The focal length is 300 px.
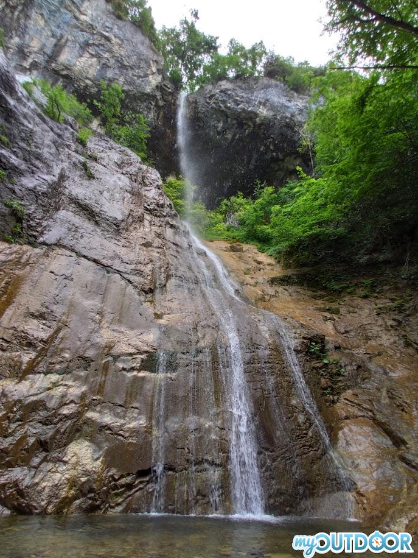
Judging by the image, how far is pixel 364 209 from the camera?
31.0 feet

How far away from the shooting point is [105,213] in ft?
27.0

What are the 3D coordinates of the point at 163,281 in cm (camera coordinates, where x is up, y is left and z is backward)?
(-7, 116, -762)

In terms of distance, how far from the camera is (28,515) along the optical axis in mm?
3631

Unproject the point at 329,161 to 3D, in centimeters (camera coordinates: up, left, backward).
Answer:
(469, -483, -1207)

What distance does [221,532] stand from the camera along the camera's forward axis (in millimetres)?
3423

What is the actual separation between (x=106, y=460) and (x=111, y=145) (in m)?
10.8

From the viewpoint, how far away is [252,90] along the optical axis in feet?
63.0

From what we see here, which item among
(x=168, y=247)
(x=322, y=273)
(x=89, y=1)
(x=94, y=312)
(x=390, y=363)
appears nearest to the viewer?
(x=94, y=312)

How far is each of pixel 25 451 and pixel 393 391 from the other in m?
6.81

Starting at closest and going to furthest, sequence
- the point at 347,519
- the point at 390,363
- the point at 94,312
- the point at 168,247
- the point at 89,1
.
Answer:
the point at 347,519, the point at 94,312, the point at 390,363, the point at 168,247, the point at 89,1

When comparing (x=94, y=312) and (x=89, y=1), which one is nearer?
(x=94, y=312)

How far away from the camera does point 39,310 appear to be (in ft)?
17.8

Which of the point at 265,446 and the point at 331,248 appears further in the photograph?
the point at 331,248

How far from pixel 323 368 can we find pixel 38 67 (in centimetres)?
1801

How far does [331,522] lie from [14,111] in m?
11.0

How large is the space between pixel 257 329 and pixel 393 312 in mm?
4423

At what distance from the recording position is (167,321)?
650 centimetres

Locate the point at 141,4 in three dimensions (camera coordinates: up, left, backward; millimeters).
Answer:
(17115, 4222, -18880)

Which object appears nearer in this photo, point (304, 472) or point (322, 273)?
point (304, 472)

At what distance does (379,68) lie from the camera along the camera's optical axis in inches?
252

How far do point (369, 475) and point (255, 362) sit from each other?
2.63 m

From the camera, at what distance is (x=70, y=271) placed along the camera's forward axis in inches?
249
